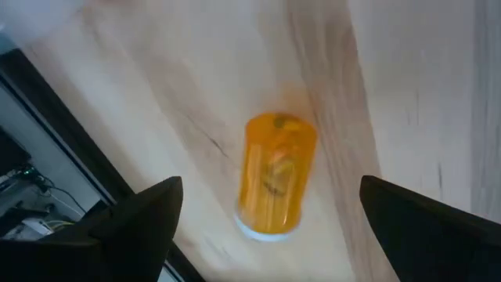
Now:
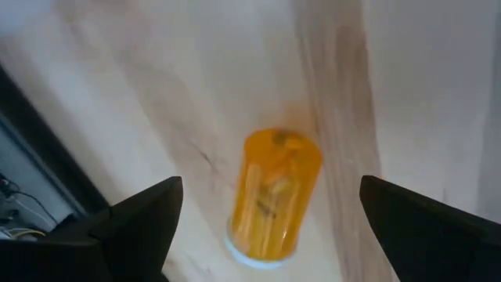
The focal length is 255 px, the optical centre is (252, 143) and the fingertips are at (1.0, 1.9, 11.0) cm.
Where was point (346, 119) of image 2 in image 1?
[340, 104]
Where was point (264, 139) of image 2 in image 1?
[264, 123]
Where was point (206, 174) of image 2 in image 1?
[216, 158]
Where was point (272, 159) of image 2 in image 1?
[273, 141]
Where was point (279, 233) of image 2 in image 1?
[283, 208]
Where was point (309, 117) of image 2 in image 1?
[306, 102]
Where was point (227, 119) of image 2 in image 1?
[231, 106]
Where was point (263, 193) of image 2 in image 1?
[266, 172]
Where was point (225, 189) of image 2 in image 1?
[235, 171]
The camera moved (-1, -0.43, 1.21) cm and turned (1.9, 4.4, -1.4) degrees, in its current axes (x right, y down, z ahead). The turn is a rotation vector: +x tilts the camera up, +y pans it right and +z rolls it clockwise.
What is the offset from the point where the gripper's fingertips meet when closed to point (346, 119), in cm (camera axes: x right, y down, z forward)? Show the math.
In image 1: (340, 104)
Lens distortion: small
Without the rotation = (340, 104) rotated by (-1.9, -4.4, 1.4) degrees = (319, 115)
Shift in x = 319 − 346 = -27 px
Pixels from centre = 319 − 252 = 67 px
Depth = (focal length × move right − pixels from centre × move ahead) / shift = (255 × (-1) − 67 × 1.21) / (-27) = (-255 − 81.07) / (-27) = -336.07 / (-27) = 12.4 cm
Right of the camera = (x − centre x) × depth / focal length = (346 − 252) × 12.4 / 255 = 4.6 cm
Down from the camera = (y − centre y) × depth / focal length = (119 − 143) × 12.4 / 255 = -1.2 cm
Offset = (right, down, depth) − fingertips = (4.6, -1.2, 12.4) − (1.0, 1.9, 11.0) = (3.6, -3.1, 1.4) cm
Between the fingers? no
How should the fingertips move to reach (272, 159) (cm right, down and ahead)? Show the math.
In image 1: (273, 141)
Lens distortion: small
Without the rotation = (273, 141) rotated by (-1.9, -4.4, 1.4) degrees = (253, 150)
Shift in x = 253 − 272 = -19 px
Pixels from centre = 253 − 252 = 1 px
Depth = (focal length × move right − pixels from centre × move ahead) / shift = (255 × (-1) − 1 × 1.21) / (-19) = (-255 − 1.21) / (-19) = -256.21 / (-19) = 13.5 cm
Right of the camera = (x − centre x) × depth / focal length = (272 − 252) × 13.5 / 255 = 1.1 cm
Down from the camera = (y − centre y) × depth / focal length = (159 − 143) × 13.5 / 255 = 0.8 cm
Offset = (right, down, depth) − fingertips = (1.1, 0.8, 13.5) − (1.0, 1.9, 11.0) = (0.1, -1.1, 2.5) cm
Between the fingers? no
